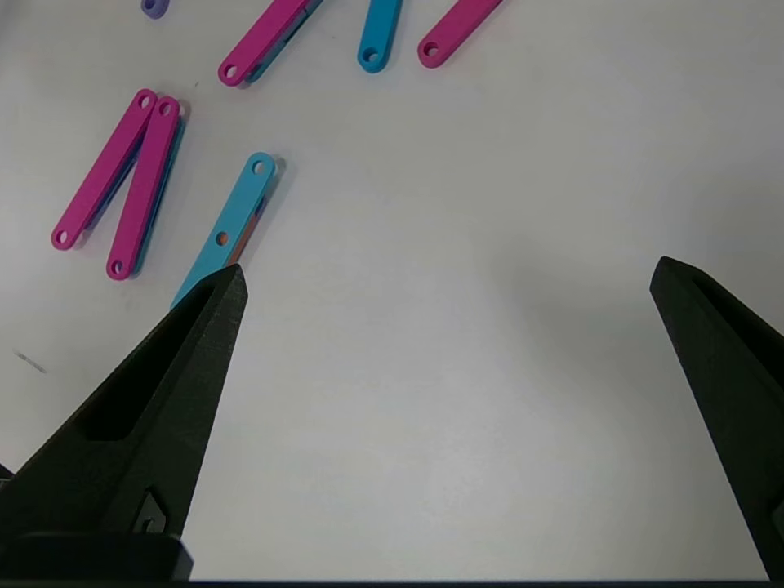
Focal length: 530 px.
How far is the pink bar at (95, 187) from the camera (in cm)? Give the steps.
Real size ~ 12.8 cm
Opposite edges: (58, 248), (153, 92)
Apparent size = sqrt((153 - 58)**2 + (248 - 92)**2) = 183 px
Depth = focal length * real size / apparent size = 530 * 12.8 / 183 = 37.1 cm
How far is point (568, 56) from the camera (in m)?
0.296
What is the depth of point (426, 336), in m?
0.296
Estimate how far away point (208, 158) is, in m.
0.357
